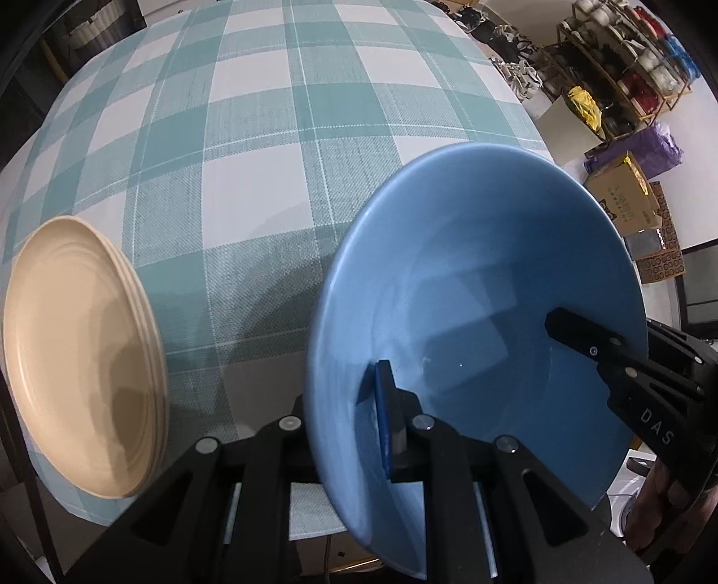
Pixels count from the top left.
**Question:** camera to point (488, 173) distance pls
Answer in a sentence.
**Answer:** The distance from the camera to point (488, 173) is 9.6 centimetres.

**Question:** Is point (570, 232) more in the foreground than point (244, 299)? True or false?
**Answer:** true

**Question:** What distance separates point (396, 142) from the camera? Answer in a sentence.
**Answer:** The picture puts point (396, 142) at a depth of 19.5 centimetres.

**Question:** What's the distance to point (226, 440) from the camera position? Answer in a sentence.
**Answer:** Looking through the camera, point (226, 440) is about 14.8 centimetres away.

